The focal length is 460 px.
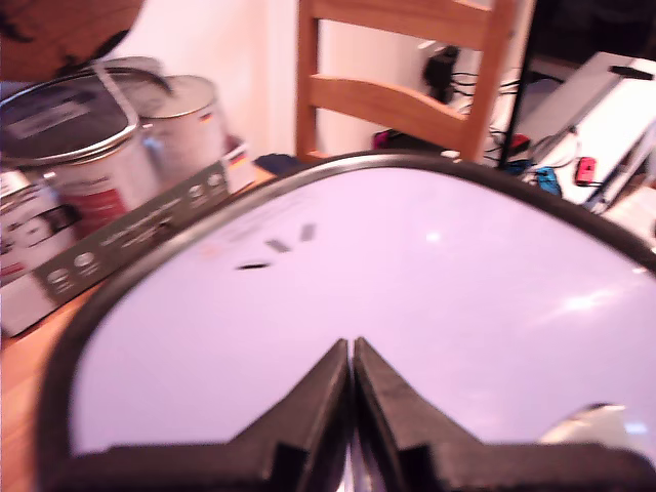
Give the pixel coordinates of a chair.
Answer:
(410,62)

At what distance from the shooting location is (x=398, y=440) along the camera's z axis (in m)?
0.079

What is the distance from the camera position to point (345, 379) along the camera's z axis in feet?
0.370

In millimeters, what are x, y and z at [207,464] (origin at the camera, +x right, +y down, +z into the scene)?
(-15, 26, 55)

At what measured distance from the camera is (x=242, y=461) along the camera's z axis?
56 mm

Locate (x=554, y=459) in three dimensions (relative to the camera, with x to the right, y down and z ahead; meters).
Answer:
(0.026, 0.025, 0.054)

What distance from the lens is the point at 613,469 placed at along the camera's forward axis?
0.052 m

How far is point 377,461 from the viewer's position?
0.093 m

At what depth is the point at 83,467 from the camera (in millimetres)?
56

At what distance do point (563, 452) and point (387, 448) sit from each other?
0.034 m

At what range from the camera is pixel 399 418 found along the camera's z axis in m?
0.086

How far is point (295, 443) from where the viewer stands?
79mm

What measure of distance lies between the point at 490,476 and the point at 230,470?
0.030 meters
